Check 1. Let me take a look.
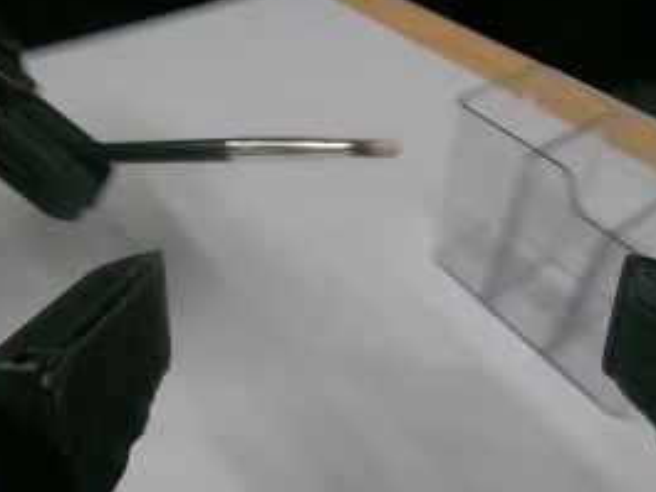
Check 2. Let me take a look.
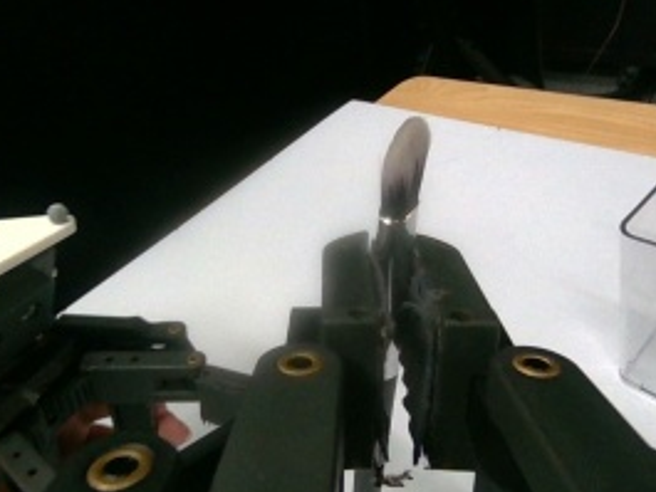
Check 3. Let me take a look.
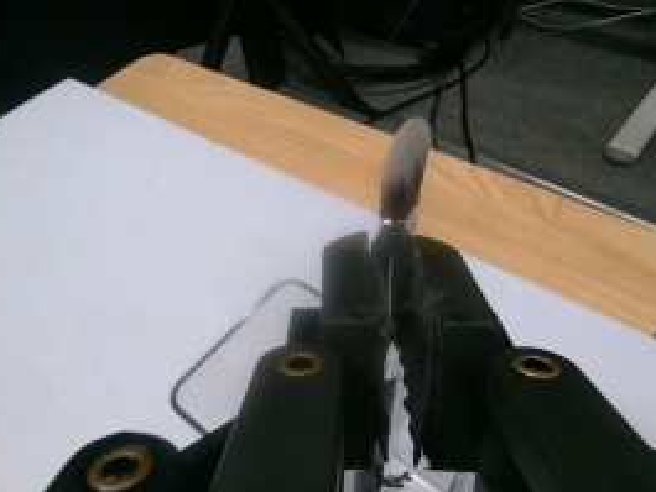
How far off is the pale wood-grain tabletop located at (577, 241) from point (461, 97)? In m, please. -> Roughly 1.223 m in a straight line.
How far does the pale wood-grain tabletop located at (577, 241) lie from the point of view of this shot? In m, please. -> Depth: 0.345 m.
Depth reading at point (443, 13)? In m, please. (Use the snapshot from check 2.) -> Estimated at 1.465 m.
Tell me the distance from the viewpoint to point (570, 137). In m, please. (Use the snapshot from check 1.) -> I'd estimate 0.227 m.
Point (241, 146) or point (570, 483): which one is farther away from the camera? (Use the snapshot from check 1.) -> Point (570, 483), I'd say.
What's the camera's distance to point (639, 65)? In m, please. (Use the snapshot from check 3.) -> Roughly 1.487 m.
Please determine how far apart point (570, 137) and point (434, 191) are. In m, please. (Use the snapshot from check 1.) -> They're about 0.127 m apart.
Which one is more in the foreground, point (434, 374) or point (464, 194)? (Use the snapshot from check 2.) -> Point (434, 374), I think.
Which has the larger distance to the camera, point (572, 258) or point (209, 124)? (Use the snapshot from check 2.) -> My answer is point (209, 124).
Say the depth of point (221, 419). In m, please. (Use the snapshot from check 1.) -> Approximately 0.241 m.
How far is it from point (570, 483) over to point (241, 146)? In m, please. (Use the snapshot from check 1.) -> Estimated: 0.188 m.
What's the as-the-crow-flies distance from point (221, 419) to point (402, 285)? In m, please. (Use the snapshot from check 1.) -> 0.118 m or so.
